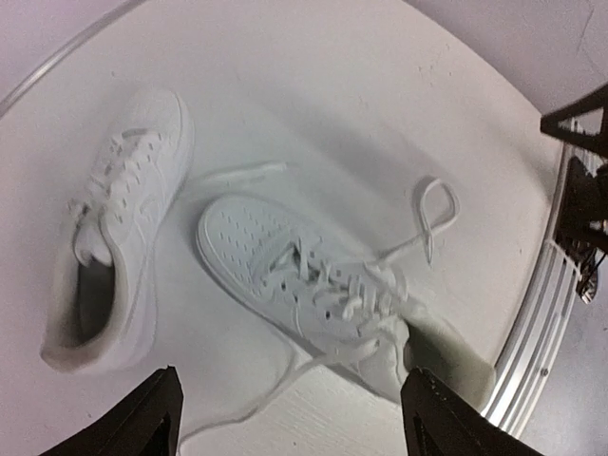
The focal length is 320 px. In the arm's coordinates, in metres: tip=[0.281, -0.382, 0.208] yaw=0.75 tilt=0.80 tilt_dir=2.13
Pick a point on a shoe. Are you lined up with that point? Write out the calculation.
Shoe: at (102, 313)
Spot straight below the gripper: (256, 348)
Gap right in the image: about -0.122 m
Gap up in the image: about 0.022 m
Image right, in the arm's axes = (cos(yaw), sin(yaw)) = (cos(0.75), sin(0.75)) = (0.732, 0.682)
Image up, in the arm's axes = (-sin(yaw), cos(yaw)) = (-0.682, 0.732)
Move = gap right * image right + gap up * image up = -0.122 * (0.732, 0.682) + 0.022 * (-0.682, 0.732) = (-0.104, -0.067) m
Target = tip + move = (0.281, -0.382) + (-0.104, -0.067) = (0.177, -0.449) m
Length of the move = sqrt((-0.104)^2 + (-0.067)^2) = 0.124 m
Lined up (within 0.02 m)? 0.124 >= 0.02, so no
